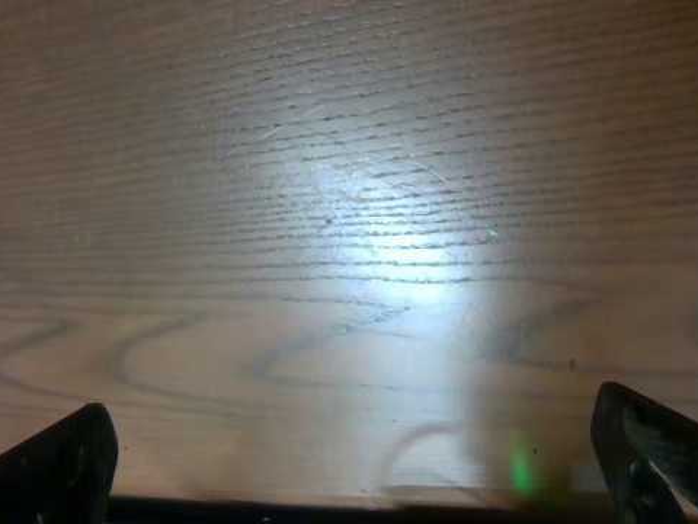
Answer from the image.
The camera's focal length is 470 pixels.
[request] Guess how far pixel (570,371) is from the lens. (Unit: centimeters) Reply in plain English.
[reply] I'd say 24.1 centimetres.
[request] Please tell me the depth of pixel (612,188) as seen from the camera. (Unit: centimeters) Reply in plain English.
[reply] Depth: 18.2 centimetres.
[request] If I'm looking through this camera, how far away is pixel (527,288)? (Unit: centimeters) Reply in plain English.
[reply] 21.5 centimetres or so.
